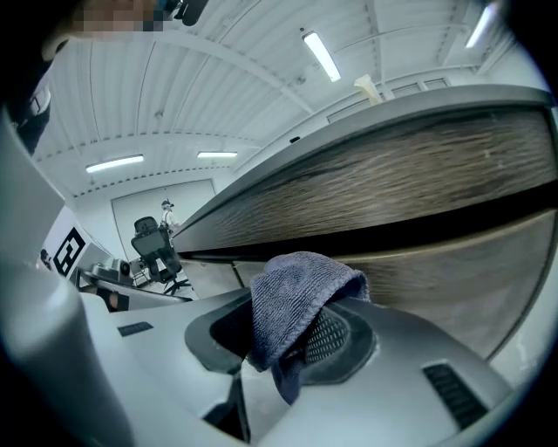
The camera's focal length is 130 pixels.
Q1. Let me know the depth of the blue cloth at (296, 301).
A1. 6.7 centimetres

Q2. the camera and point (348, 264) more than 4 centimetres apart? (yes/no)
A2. yes

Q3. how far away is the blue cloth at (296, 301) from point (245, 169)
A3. 538.7 centimetres

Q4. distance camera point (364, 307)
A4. 6.4 centimetres

